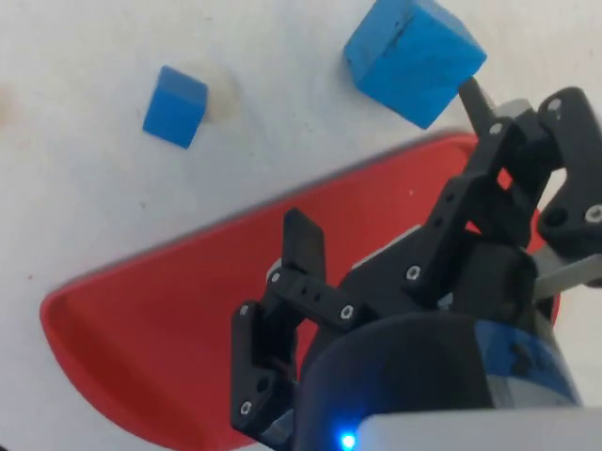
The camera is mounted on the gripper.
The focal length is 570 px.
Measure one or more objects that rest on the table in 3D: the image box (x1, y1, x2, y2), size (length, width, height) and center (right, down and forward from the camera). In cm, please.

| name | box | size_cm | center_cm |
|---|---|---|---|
| blue cube | [143, 66, 208, 148] | [3.0, 2.8, 2.9] | [-7.1, -7.0, 33.0] |

